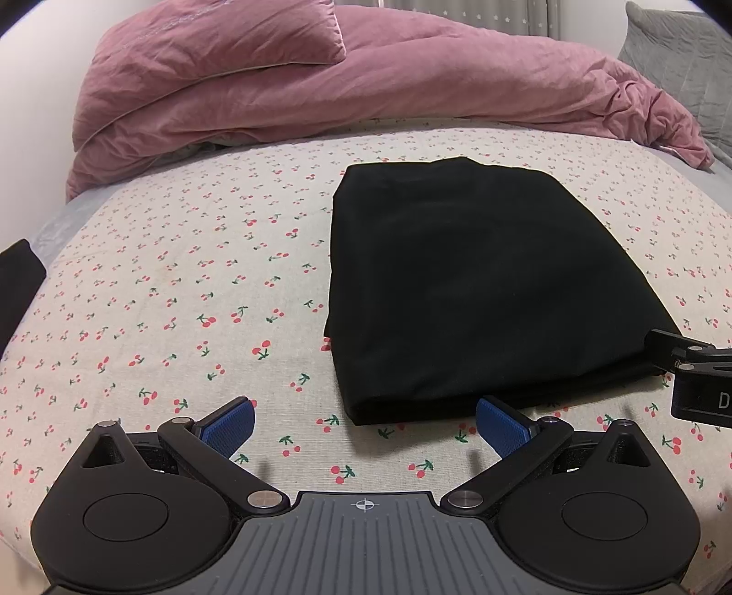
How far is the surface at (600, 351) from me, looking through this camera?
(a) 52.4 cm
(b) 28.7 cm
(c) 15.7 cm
(c) 15.7 cm
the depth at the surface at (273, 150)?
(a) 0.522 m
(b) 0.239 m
(a) 0.522 m
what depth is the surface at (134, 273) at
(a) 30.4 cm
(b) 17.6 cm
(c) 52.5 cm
(a) 30.4 cm
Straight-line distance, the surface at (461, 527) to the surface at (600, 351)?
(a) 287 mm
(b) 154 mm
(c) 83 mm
(b) 154 mm
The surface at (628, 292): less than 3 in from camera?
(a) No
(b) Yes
(a) No
